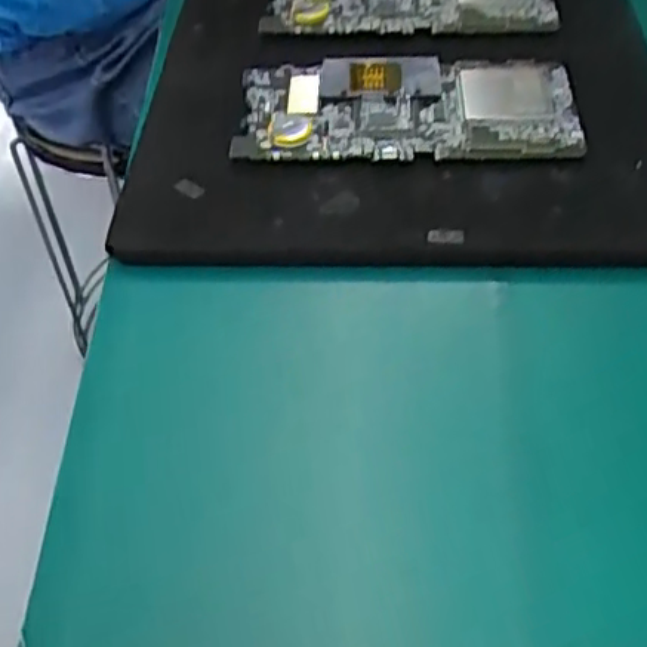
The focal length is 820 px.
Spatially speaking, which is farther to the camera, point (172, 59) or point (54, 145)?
point (54, 145)

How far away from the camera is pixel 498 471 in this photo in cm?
35.5

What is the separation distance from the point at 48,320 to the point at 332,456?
1093mm

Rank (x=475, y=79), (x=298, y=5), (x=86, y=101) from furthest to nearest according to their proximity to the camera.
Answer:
(x=86, y=101) > (x=298, y=5) > (x=475, y=79)

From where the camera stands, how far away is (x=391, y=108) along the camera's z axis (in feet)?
1.20

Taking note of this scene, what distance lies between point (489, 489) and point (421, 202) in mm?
127

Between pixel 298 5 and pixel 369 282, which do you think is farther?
pixel 298 5

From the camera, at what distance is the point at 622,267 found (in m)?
0.33

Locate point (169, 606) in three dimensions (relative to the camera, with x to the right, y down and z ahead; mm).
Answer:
(-67, 123, 359)

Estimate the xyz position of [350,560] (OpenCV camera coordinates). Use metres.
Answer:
(0.012, 0.104, 0.363)

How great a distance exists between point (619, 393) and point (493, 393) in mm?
51

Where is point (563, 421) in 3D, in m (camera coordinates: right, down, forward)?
(0.101, 0.041, 0.348)

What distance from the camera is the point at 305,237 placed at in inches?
13.26

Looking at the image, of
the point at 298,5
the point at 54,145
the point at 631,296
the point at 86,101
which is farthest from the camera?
the point at 54,145

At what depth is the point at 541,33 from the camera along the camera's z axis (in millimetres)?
404

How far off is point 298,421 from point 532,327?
105 mm

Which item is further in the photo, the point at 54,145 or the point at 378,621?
the point at 54,145

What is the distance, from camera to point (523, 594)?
0.36 metres

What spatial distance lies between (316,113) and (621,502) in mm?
212

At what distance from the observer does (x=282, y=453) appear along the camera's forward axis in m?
0.36

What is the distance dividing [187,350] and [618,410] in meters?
0.18

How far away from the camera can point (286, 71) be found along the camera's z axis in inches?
15.04

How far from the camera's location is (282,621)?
364mm
